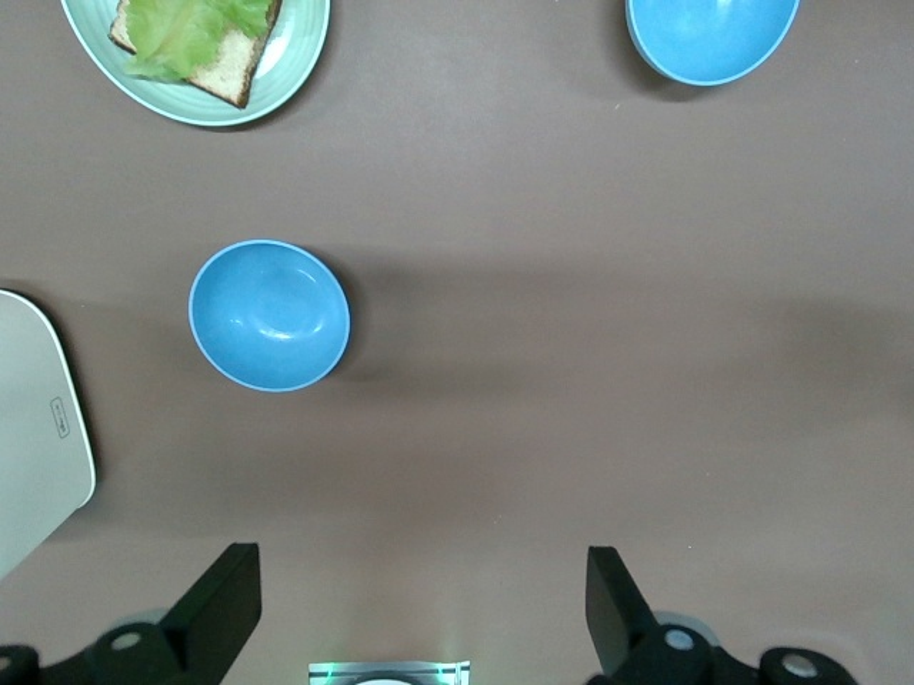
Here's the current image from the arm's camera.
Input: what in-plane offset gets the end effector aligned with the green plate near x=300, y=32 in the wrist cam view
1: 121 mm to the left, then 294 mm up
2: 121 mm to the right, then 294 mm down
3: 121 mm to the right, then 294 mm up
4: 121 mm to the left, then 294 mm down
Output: 1
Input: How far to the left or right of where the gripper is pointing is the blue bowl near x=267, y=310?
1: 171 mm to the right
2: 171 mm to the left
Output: 2
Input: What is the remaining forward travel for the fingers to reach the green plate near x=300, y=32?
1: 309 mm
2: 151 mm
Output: 1
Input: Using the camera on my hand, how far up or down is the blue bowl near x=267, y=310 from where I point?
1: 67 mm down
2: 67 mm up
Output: 2
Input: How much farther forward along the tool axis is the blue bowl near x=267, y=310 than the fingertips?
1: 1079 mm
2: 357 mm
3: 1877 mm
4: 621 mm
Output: 2
